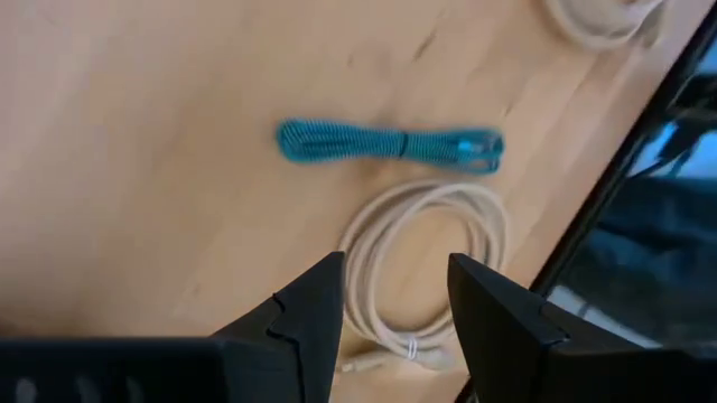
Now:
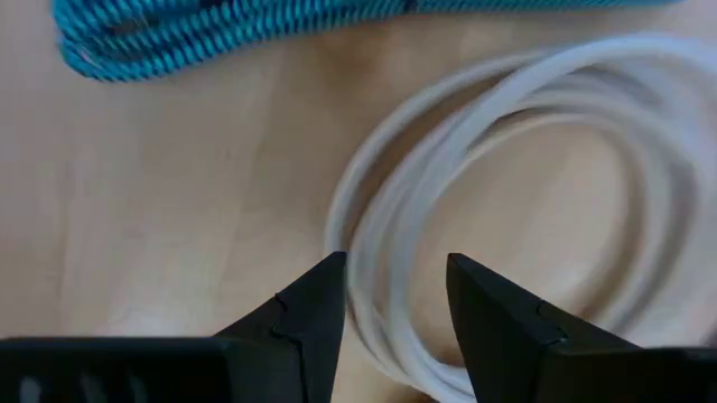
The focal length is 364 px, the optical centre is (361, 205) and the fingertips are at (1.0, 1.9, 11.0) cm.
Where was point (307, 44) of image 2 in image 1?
[358, 162]
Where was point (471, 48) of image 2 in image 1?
[414, 174]
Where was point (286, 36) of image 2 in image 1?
[354, 158]
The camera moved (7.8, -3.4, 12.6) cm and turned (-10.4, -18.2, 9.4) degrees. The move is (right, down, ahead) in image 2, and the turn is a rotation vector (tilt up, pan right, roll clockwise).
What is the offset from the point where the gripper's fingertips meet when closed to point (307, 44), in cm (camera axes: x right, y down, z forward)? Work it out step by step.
Match in image 1: (358, 162)
Lens distortion: small
Corrected for the turn = (358, 162) rotated by (10.4, 18.2, -9.4) degrees = (466, 80)
Disparity in x = 466 − 307 = 159 px
Pixels from centre = 466 − 361 = 105 px
Depth = (focal length × move right − pixels from centre × move ahead) / disparity = (364 × 7.8 − 105 × 12.6) / 159 = (2839.2 − 1323) / 159 = 1516.2 / 159 = 9.5 cm
Right of the camera = (x − centre x) × depth / focal length = (307 − 361) × 9.5 / 364 = -1.4 cm
Down from the camera = (y − centre y) × depth / focal length = (44 − 205) × 9.5 / 364 = -4.2 cm
Offset = (right, down, depth) − fingertips = (-1.4, -4.2, 9.5) − (1.0, 1.9, 11.0) = (-2.4, -6.1, -1.5) cm
Between the fingers? no
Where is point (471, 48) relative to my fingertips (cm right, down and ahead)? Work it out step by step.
Match in image 1: (414, 174)
Lens distortion: small
Corrected for the turn = (414, 174) rotated by (10.4, 18.2, -9.4) degrees = (534, 78)
Disparity in x = 534 − 471 = 63 px
Pixels from centre = 534 − 361 = 173 px
Depth = (focal length × move right − pixels from centre × move ahead) / disparity = (364 × 7.8 − 173 × 12.6) / 63 = (2839.2 − 2179.8) / 63 = 659.4 / 63 = 10.5 cm
Right of the camera = (x − centre x) × depth / focal length = (471 − 361) × 10.5 / 364 = 3.2 cm
Down from the camera = (y − centre y) × depth / focal length = (48 − 205) × 10.5 / 364 = -4.5 cm
Offset = (right, down, depth) − fingertips = (3.2, -4.5, 10.5) − (1.0, 1.9, 11.0) = (2.2, -6.4, -0.5) cm
Between the fingers? no
